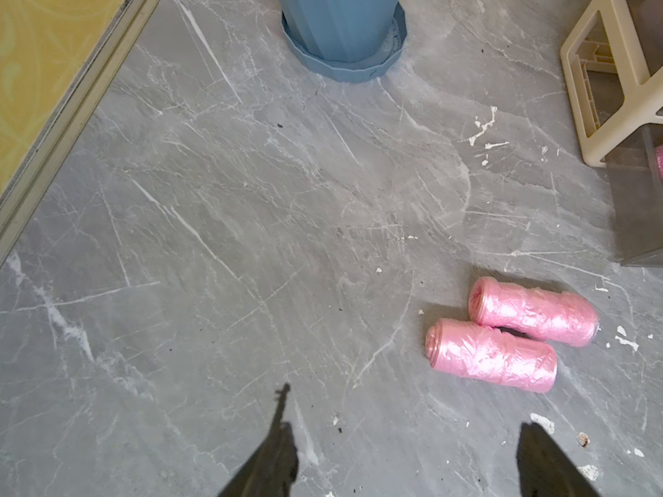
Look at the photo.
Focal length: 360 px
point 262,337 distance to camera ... 11.9 in.
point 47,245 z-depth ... 12.9 in.
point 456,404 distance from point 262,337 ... 6.4 in.
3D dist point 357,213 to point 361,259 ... 1.6 in.
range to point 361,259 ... 12.6 in.
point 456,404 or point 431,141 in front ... Point 456,404.
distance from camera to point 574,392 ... 11.0 in.
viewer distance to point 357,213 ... 13.1 in.
